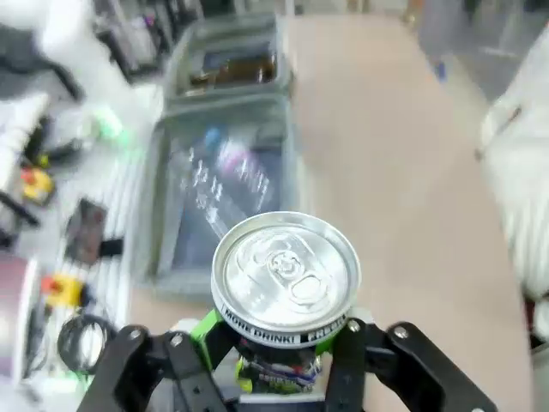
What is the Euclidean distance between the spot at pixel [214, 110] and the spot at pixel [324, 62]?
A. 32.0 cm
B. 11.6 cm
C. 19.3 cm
A
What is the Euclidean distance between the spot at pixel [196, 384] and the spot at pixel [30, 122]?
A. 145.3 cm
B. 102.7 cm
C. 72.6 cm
B
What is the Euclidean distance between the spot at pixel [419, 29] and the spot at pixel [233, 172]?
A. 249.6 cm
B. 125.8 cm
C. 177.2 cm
C
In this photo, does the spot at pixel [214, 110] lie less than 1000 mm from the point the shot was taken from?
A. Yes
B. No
A
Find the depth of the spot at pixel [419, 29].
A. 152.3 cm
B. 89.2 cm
A
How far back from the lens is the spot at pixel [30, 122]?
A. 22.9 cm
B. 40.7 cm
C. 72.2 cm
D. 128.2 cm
C
